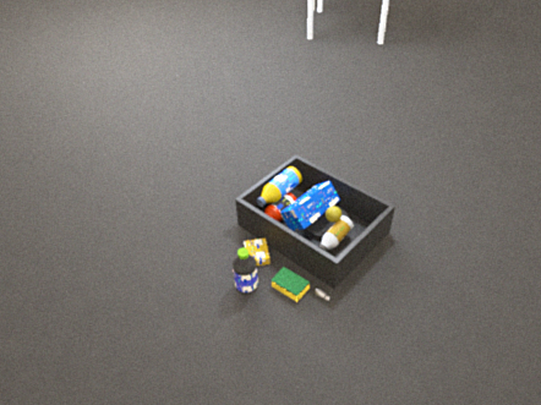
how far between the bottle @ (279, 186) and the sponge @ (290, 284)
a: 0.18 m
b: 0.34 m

b

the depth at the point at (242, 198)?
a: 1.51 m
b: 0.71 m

a

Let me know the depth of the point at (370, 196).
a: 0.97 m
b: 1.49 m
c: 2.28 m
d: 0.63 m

b

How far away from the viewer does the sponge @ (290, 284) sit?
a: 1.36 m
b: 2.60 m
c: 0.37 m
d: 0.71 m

a

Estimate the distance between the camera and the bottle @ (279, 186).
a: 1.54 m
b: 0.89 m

a

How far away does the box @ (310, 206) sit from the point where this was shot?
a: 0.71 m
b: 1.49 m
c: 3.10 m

b

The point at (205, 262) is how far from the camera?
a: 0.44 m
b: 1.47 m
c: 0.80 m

b

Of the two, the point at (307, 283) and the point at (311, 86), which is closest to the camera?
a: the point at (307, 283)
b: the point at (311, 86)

a

